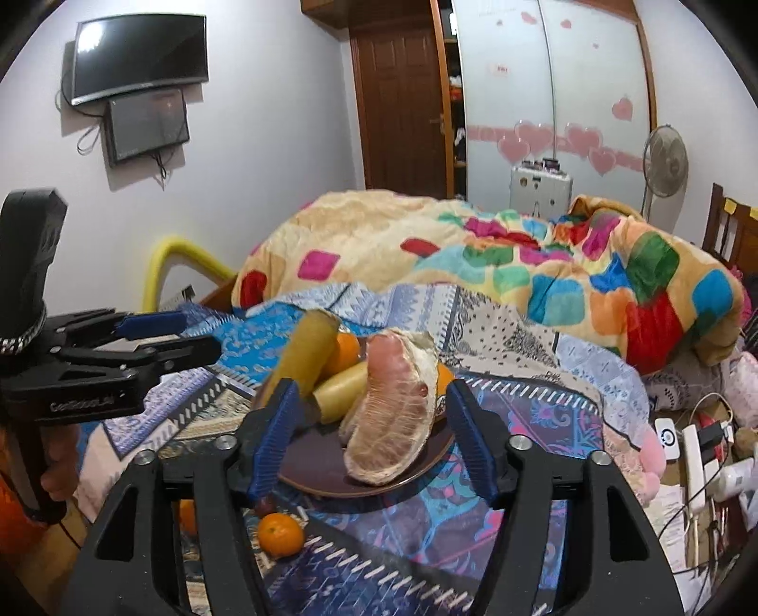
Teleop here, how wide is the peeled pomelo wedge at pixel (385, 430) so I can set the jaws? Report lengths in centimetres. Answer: 5.2 cm
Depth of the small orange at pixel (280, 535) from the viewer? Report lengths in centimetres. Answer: 14.3 cm
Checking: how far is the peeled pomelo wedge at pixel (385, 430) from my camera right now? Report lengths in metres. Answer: 0.190 m
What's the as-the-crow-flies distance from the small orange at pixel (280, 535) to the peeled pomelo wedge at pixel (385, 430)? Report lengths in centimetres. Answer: 10.4 cm
